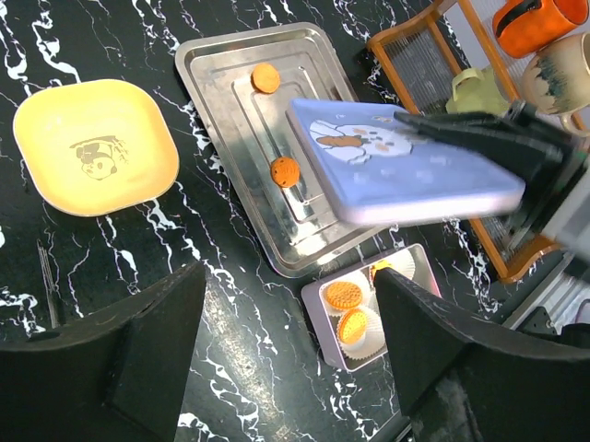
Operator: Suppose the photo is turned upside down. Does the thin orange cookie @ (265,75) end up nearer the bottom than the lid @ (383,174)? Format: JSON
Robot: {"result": "yes"}
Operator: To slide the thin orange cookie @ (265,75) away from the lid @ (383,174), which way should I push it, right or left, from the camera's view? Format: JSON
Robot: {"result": "left"}
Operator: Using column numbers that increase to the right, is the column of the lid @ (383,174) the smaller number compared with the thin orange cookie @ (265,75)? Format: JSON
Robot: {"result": "no"}
